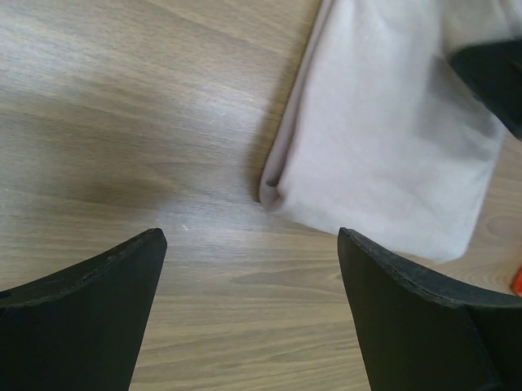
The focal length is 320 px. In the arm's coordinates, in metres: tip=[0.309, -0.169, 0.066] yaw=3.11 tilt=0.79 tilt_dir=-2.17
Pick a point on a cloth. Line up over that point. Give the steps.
Cloth: at (387, 148)
Where the gripper would land: (211, 207)
Error right in the image ≈ 0.134 m
Error up in the image ≈ 0.030 m
Image right, in the arm's axes = (cos(yaw), sin(yaw)) = (cos(3.11), sin(3.11)) = (-1.000, 0.032)
Image up, in the arm's axes = (-sin(yaw), cos(yaw)) = (-0.032, -1.000)
Move = error right × image right + error up × image up = 0.134 × (-1.000, 0.032) + 0.030 × (-0.032, -1.000) = (-0.135, -0.026) m
Goal = tip + move = (0.309, -0.169) + (-0.135, -0.026) = (0.174, -0.195) m
Length of the move = √((-0.135)² + (-0.026)²) = 0.137 m
Already lined up (within 0.02 m)? 0.137 ≥ 0.02, so no
